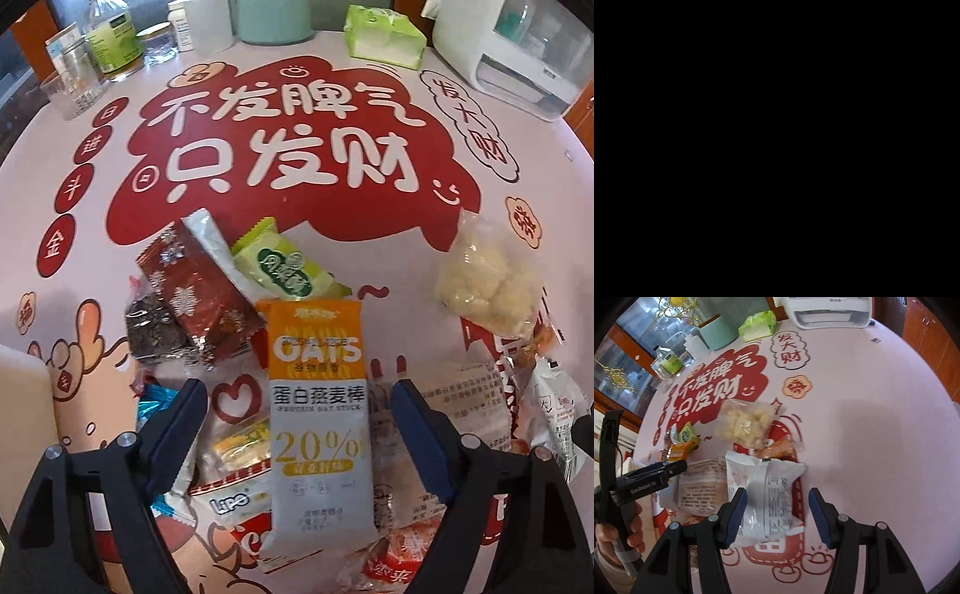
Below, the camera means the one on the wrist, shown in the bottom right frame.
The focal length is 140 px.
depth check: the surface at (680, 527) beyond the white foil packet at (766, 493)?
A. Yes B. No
B

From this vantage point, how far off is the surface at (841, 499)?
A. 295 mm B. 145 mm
B

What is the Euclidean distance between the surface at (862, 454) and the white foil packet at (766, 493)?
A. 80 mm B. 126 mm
B

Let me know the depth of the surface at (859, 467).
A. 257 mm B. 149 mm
B

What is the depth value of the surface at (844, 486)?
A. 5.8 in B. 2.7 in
A

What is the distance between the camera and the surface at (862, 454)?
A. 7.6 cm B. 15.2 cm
B

